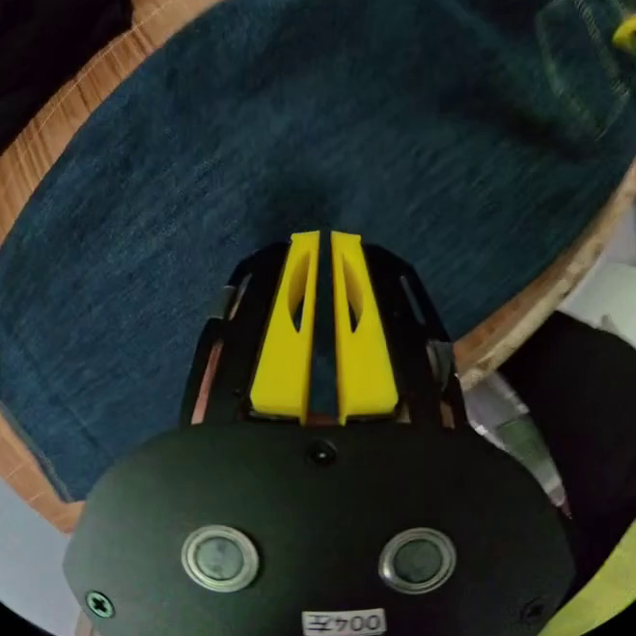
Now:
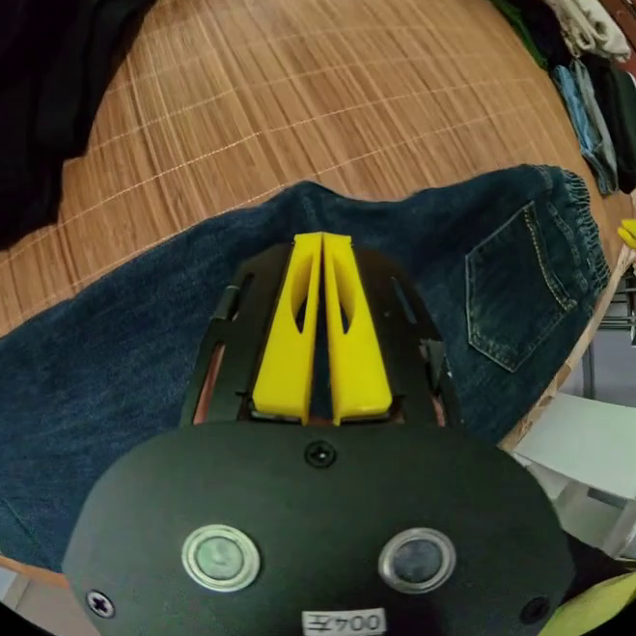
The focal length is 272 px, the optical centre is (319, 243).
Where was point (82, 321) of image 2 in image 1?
[166, 68]
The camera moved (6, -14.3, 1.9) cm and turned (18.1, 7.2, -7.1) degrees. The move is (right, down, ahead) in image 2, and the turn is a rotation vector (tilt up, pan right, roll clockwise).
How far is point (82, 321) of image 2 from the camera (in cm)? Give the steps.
Same point in image 1: (166, 68)
Lens distortion: too large to triangulate
Estimated depth ≈ 14.9 cm
